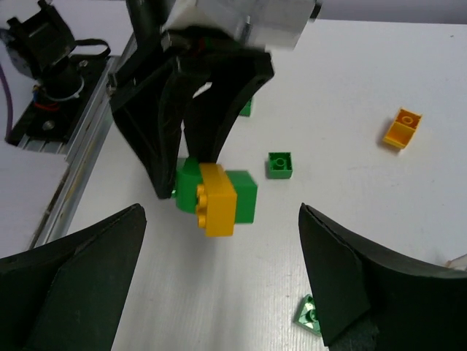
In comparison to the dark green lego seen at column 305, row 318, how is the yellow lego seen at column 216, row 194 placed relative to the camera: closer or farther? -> closer
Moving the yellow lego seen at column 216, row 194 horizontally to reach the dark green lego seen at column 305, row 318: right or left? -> right
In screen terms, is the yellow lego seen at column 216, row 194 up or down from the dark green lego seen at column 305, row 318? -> up
